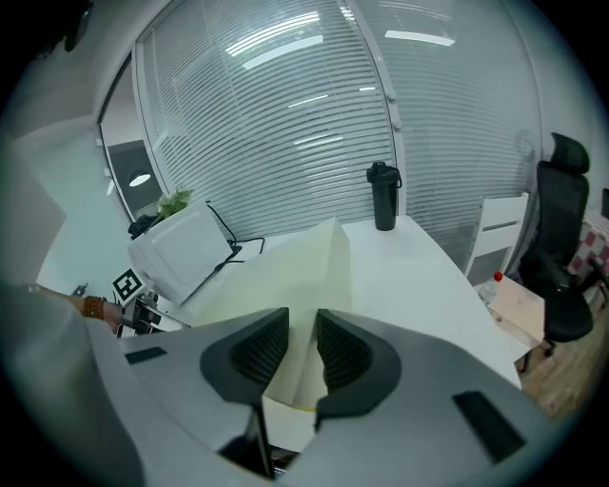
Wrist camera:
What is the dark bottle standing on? The dark bottle is standing on the white table.
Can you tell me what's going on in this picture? A gripper with black fingers holds a pale, cream-colored object over a white table in a room with closed blinds and chairs.
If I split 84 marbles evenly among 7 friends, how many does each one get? Each friend gets 12 marbles.
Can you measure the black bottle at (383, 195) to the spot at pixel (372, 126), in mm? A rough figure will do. 240 mm
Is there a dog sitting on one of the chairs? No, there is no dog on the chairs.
